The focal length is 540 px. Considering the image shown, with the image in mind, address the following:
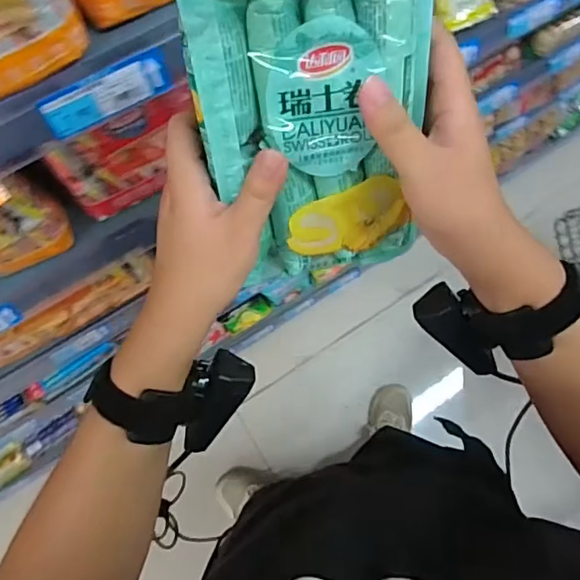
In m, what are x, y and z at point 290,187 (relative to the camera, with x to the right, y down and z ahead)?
(0.000, -0.065, 0.328)

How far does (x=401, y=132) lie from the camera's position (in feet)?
0.94

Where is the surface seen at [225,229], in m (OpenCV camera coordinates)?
(-0.038, -0.038, 0.318)

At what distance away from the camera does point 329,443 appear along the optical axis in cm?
157.4

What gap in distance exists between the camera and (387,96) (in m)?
0.28

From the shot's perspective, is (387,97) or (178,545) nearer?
(387,97)

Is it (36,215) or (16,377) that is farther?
(16,377)

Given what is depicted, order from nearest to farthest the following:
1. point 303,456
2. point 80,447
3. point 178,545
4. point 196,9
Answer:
point 196,9 → point 80,447 → point 178,545 → point 303,456

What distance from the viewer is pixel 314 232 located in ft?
1.16

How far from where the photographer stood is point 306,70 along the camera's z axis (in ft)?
0.92

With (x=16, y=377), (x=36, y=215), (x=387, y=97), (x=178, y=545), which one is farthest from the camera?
(x=16, y=377)

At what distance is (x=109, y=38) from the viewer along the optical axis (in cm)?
40.4

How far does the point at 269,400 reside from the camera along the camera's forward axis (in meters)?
1.55

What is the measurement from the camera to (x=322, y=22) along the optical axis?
264 millimetres

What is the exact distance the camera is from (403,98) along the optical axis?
30.1 centimetres

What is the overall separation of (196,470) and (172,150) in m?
1.21

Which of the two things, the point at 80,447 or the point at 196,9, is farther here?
the point at 80,447

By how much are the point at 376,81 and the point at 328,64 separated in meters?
0.03

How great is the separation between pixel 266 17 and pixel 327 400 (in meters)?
1.41

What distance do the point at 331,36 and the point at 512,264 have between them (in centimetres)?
16.8

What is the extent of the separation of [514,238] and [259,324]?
1145 millimetres

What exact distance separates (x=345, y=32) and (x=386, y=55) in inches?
1.17

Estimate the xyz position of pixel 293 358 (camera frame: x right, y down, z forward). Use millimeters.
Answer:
(12, 187, 1575)
